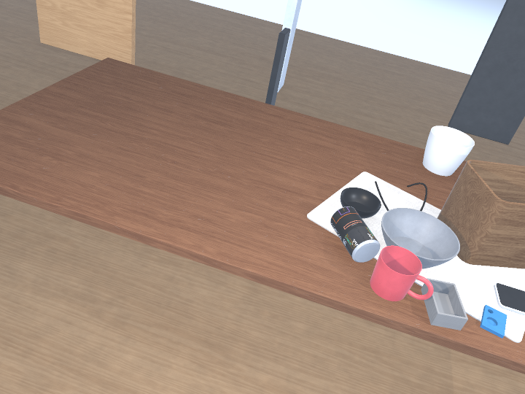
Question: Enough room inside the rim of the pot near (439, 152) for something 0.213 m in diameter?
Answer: no

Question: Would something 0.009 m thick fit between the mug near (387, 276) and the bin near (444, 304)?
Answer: no

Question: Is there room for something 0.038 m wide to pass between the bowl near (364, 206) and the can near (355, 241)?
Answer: no

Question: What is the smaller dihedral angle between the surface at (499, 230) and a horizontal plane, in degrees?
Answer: 90°

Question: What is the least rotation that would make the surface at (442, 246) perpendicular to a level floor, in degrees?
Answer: 32°

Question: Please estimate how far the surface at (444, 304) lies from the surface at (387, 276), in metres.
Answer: 0.149 m

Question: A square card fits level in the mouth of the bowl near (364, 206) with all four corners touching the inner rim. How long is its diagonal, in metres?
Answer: 0.097 m

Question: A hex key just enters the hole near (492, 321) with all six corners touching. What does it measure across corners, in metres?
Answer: 0.022 m

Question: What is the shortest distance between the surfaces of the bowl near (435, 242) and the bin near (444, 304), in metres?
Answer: 0.034 m

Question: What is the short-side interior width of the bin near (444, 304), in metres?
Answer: 0.052 m

